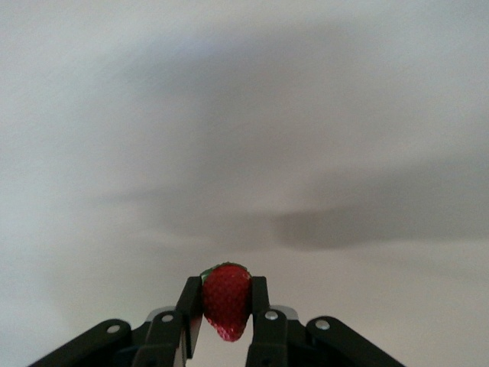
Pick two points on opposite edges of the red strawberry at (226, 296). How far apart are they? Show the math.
Actual span ≈ 3.7 cm
Opposite edges: (226, 263), (226, 340)
Apparent span = 340 - 263 = 77 px
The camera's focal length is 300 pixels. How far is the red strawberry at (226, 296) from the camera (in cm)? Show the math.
Distance = focal length · actual span / apparent span = 300 · 3.7 / 77 = 14.4 cm
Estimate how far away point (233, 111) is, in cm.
17.1
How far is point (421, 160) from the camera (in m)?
0.158
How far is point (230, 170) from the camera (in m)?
0.190
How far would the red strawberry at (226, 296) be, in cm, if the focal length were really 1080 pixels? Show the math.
Distance = focal length · actual span / apparent span = 1080 · 3.7 / 77 = 51.9 cm
